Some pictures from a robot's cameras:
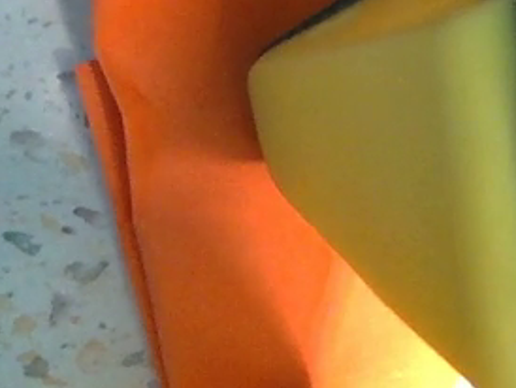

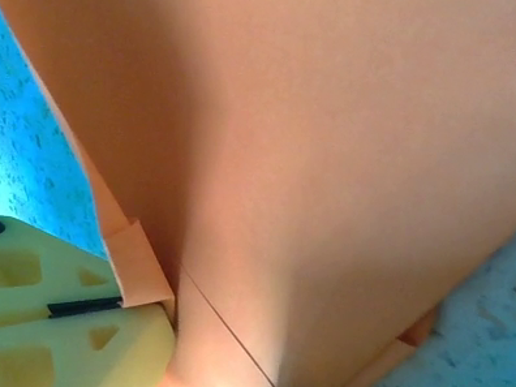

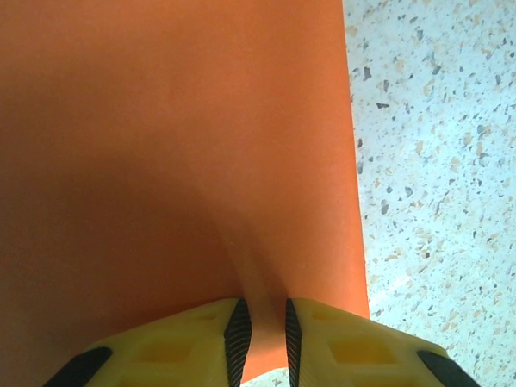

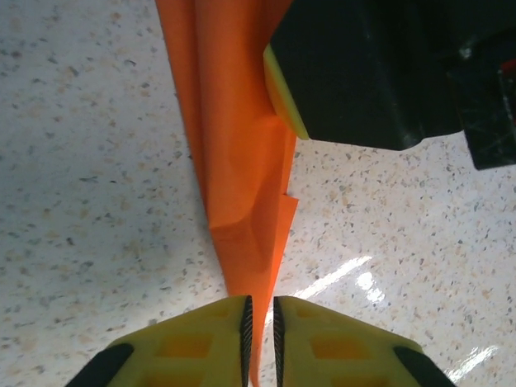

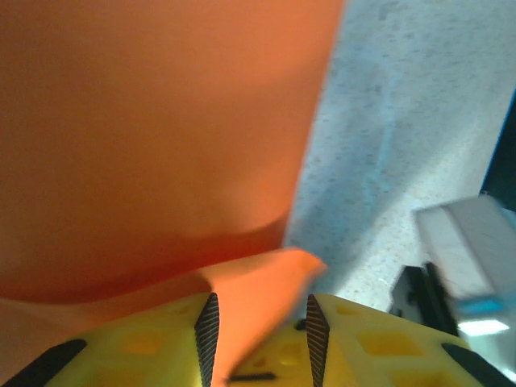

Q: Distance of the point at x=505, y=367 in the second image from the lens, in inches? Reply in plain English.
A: The distance from the camera to the point at x=505, y=367 in the second image comes out to 2.2 inches.
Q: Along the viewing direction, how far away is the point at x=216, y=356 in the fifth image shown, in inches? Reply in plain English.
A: Relative to the camera, the point at x=216, y=356 in the fifth image shown sits at a depth of 4.9 inches.
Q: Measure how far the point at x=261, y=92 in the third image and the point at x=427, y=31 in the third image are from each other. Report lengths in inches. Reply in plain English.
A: The estimated distance from the point at x=427, y=31 in the third image to the point at x=261, y=92 in the third image is 2.1 inches.
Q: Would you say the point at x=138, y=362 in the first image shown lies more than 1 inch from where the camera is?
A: yes
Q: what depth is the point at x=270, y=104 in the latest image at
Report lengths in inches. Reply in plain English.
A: From where the picture was taken, the point at x=270, y=104 in the latest image is about 4.0 inches away.
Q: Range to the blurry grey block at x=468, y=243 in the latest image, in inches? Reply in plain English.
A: The camera sees the blurry grey block at x=468, y=243 in the latest image at a depth of 3.4 inches.
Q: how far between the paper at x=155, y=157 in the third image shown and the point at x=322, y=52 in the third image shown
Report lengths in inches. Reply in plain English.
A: Taking depth into account, the paper at x=155, y=157 in the third image shown and the point at x=322, y=52 in the third image shown are 1.8 inches apart.
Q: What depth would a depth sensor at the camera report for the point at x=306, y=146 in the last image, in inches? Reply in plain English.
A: The range from the camera to the point at x=306, y=146 in the last image is 4.8 inches.
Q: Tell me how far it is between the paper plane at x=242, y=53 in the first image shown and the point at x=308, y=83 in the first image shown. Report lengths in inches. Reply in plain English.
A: The estimated distance from the point at x=308, y=83 in the first image shown to the paper plane at x=242, y=53 in the first image shown is 0.6 inches.
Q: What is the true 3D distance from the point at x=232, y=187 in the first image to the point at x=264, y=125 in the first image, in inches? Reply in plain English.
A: In the real scene, the point at x=232, y=187 in the first image and the point at x=264, y=125 in the first image are separated by 0.4 inches, point to point.
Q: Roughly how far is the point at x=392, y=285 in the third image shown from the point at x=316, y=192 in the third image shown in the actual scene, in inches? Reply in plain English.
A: The estimated distance from the point at x=316, y=192 in the third image shown to the point at x=392, y=285 in the third image shown is 1.8 inches.
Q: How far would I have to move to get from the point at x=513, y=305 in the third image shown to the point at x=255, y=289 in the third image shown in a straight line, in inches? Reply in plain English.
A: From the point at x=513, y=305 in the third image shown to the point at x=255, y=289 in the third image shown it is 4.7 inches.
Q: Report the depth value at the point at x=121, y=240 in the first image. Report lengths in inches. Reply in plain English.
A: In camera coordinates, the point at x=121, y=240 in the first image has a depth of 3.2 inches.
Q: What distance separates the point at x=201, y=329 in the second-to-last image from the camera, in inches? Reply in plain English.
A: The point at x=201, y=329 in the second-to-last image lies at roughly 2.7 inches from the camera.
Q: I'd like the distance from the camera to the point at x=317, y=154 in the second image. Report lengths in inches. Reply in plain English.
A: The distance from the camera to the point at x=317, y=154 in the second image comes out to 2.7 inches.
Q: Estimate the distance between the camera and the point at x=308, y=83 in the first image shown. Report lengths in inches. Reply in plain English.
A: Looking through the camera, the point at x=308, y=83 in the first image shown is about 2.6 inches away.
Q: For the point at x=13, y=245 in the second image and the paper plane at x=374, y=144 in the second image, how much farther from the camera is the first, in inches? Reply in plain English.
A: The depth of the point at x=13, y=245 in the second image minus the depth of the paper plane at x=374, y=144 in the second image comes out to 1.7 inches.
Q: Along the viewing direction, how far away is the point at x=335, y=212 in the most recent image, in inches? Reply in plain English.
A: The point at x=335, y=212 in the most recent image is at a depth of 6.3 inches.
